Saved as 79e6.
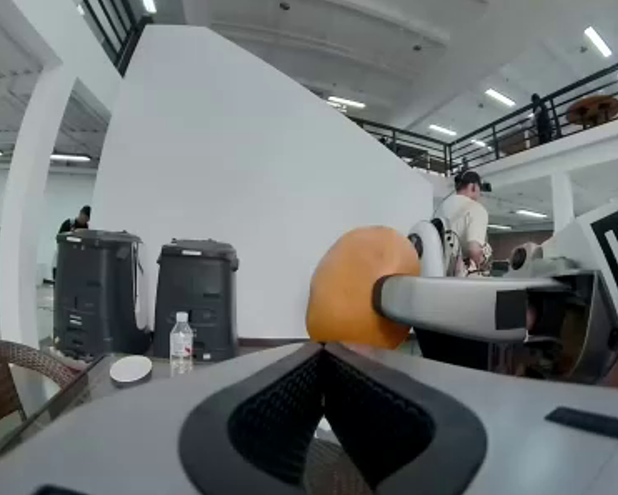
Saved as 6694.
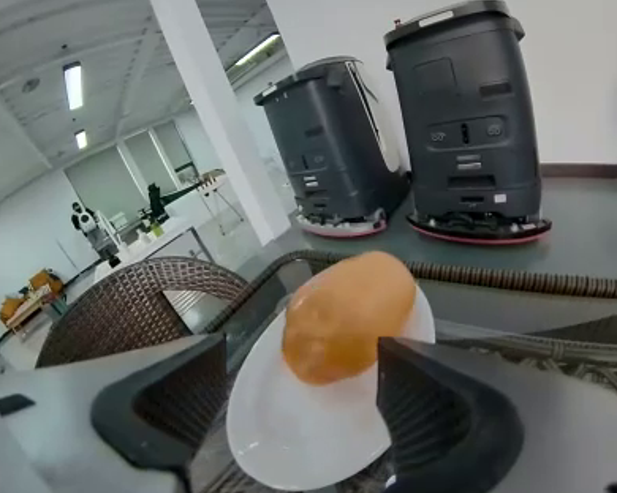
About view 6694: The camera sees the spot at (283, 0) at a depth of 1.28m.
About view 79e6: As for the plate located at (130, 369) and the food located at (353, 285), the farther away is the plate.
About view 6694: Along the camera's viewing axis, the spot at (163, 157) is 4.50m out.
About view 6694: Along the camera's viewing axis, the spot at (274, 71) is 4.02m out.
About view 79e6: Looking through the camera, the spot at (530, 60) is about 3.40m away.
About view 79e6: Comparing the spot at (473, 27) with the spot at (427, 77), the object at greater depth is the spot at (427, 77).
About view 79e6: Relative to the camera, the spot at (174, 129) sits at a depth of 2.15m.
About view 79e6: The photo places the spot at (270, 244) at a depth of 2.40m.
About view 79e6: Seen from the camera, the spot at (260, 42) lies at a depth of 4.61m.
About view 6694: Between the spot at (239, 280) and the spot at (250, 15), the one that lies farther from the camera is the spot at (250, 15).
